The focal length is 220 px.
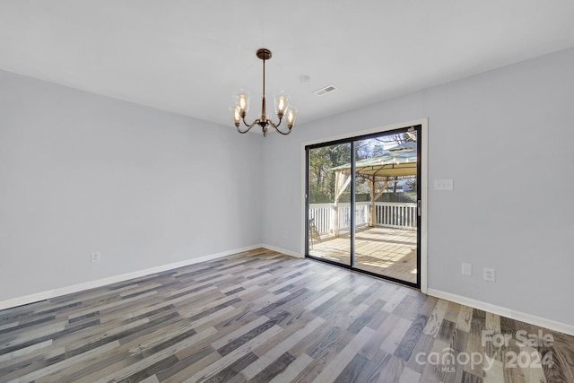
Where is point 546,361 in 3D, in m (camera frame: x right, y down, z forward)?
(1.94, 1.27, 1.63)

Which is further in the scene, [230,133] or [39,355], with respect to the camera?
[230,133]

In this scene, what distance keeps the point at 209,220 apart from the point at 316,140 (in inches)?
95.8

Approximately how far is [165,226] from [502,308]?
4.38 meters

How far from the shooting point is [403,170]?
3.20 m

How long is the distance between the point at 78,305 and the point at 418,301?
3.82 meters

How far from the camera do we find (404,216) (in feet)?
12.4

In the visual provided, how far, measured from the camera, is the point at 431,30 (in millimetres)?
1776

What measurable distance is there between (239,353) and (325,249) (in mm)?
2891

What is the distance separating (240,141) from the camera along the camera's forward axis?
4.48 meters

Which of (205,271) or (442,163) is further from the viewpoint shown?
(205,271)

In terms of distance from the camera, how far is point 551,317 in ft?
6.57

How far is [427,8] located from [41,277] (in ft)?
15.2

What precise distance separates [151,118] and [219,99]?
3.88 ft

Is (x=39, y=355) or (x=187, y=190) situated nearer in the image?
(x=39, y=355)

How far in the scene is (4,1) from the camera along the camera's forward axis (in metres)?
1.52

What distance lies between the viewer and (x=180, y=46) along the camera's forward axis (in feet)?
6.49

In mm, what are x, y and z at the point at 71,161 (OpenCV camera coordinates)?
(-2699, -382, 2729)

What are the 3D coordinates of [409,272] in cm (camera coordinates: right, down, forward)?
(180, 119, 321)

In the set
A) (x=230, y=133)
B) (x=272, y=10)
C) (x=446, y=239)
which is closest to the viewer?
(x=272, y=10)

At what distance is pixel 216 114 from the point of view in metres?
3.66

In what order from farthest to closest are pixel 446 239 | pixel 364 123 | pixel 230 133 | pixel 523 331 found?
pixel 230 133, pixel 364 123, pixel 446 239, pixel 523 331

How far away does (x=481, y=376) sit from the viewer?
148 centimetres
